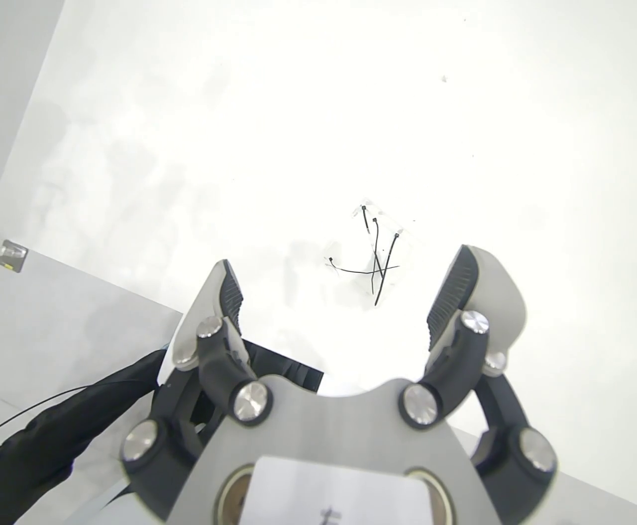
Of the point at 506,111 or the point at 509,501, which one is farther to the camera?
the point at 506,111

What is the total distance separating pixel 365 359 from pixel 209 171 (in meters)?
0.326

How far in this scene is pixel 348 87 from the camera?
29.1 cm

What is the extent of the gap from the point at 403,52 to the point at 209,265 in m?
0.380

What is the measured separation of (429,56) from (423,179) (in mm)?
158

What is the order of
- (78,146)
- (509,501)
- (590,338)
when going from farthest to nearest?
(78,146) → (590,338) → (509,501)

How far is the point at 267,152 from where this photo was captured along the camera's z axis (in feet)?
0.970

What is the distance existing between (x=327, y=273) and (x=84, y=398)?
80.1cm

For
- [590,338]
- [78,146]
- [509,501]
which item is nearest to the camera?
[509,501]

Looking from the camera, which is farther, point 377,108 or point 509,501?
point 377,108

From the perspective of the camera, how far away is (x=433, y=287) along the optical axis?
0.286 m

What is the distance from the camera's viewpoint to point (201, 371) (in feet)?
0.228

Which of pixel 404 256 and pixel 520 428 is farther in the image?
pixel 404 256

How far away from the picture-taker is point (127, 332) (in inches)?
40.97

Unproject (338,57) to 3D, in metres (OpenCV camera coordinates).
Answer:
(0.001, -0.248, 0.292)

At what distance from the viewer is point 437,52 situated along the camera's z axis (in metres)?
0.287

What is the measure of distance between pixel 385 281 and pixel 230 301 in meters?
0.217

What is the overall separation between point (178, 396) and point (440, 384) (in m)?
0.083

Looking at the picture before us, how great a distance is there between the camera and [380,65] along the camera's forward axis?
0.951 ft

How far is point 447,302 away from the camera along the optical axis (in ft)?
0.306

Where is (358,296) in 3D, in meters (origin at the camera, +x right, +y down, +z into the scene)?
(0.027, 0.066, 0.290)

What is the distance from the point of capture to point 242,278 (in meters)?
0.296

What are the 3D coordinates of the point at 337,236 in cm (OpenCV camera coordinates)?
(0.0, -1.2, 29.1)
